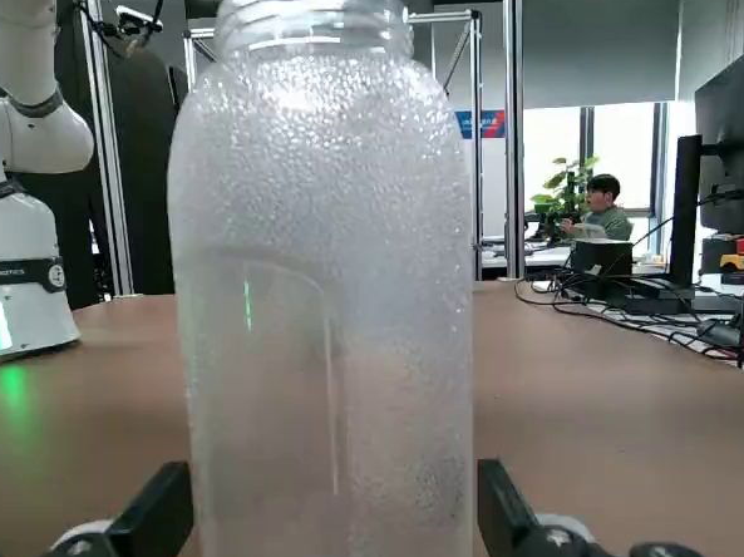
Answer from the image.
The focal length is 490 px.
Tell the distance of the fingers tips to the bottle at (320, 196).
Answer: The gap is 8.9 centimetres.
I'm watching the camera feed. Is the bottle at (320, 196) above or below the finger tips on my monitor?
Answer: The bottle at (320, 196) appears above the finger tips in the photo.
